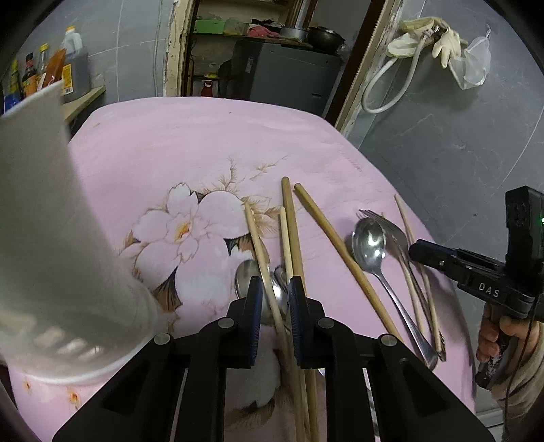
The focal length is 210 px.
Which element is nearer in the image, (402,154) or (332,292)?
(332,292)

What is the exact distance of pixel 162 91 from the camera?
484 millimetres

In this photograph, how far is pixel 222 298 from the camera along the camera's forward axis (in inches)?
4.96

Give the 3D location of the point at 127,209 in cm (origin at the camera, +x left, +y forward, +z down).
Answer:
(12.5, 14.7, -1.7)

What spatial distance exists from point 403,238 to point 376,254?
0.050m

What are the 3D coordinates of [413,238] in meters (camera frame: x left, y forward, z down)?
(-0.164, 0.203, 0.010)

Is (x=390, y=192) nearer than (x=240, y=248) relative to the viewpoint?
No

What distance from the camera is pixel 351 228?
0.638 feet

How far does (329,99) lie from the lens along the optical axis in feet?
3.468

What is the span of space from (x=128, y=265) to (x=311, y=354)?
13.2 centimetres

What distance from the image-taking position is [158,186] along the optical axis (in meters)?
0.168

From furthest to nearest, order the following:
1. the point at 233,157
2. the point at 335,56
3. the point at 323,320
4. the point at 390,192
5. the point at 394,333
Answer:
the point at 335,56, the point at 390,192, the point at 233,157, the point at 394,333, the point at 323,320

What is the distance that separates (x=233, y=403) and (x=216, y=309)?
0.060m

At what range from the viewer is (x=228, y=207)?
0.173 m

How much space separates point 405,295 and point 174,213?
0.215 metres

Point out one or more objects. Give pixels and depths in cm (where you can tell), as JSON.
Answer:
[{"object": "white holder", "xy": [44, 244]}, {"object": "pink cloth", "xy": [190, 142], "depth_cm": 21.6}, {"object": "thin chopstick", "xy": [260, 251], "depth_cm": 15.1}]

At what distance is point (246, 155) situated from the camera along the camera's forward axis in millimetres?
225

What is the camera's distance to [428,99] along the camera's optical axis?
49.3cm
